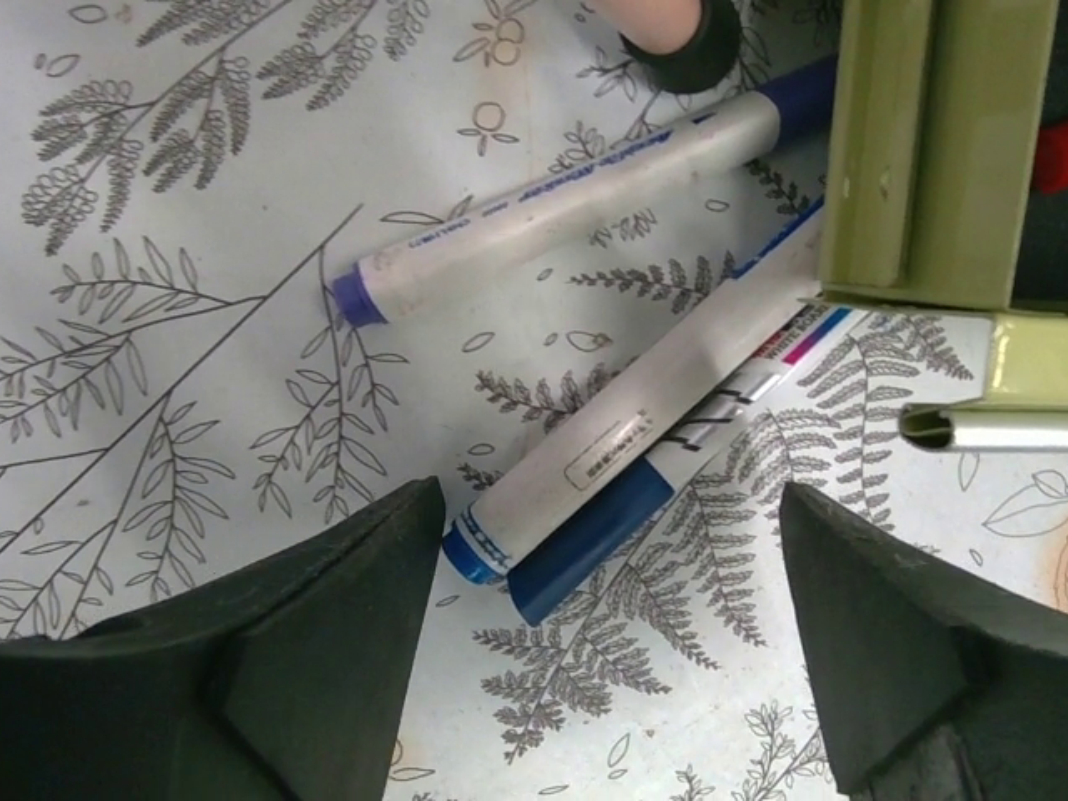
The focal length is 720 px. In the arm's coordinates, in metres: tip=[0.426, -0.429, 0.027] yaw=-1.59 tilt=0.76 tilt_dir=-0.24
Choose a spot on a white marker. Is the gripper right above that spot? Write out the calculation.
White marker: pixel (618, 444)
Spot straight below the gripper: (608, 497)
Offset right in the picture ≈ 0.001 m
Offset up in the picture ≈ 0.012 m
Picture right, in the arm's axes = (cos(yaw), sin(yaw)) = (cos(-1.59), sin(-1.59)) = (-0.019, -1.000)
Picture up, in the arm's axes = (-sin(yaw), cos(yaw)) = (1.000, -0.019)
Move = offset right * picture right + offset up * picture up = 0.001 * (-0.019, -1.000) + 0.012 * (1.000, -0.019) = (0.012, -0.001) m
Target = tip + move = (0.426, -0.429) + (0.012, -0.001) = (0.438, -0.430) m
Distance to move = sqrt(0.012^2 + (-0.001)^2) = 0.012 m
Lined up (within 0.02 m)? 0.012 < 0.02, so yes
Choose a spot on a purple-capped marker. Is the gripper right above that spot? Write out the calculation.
Purple-capped marker: pixel (576, 181)
Spot straight below the gripper: (608, 497)
Offset right in the picture ≈ -0.007 m
Offset up in the picture ≈ 0.064 m
Picture right, in the arm's axes = (cos(yaw), sin(yaw)) = (cos(-1.59), sin(-1.59)) = (-0.019, -1.000)
Picture up, in the arm's axes = (-sin(yaw), cos(yaw)) = (1.000, -0.019)
Move = offset right * picture right + offset up * picture up = -0.007 * (-0.019, -1.000) + 0.064 * (1.000, -0.019) = (0.064, 0.006) m
Target = tip + move = (0.426, -0.429) + (0.064, 0.006) = (0.490, -0.423) m
Distance to move = sqrt(0.064^2 + 0.006^2) = 0.064 m
Lined up (within 0.02 m)? 0.064 >= 0.02, so no
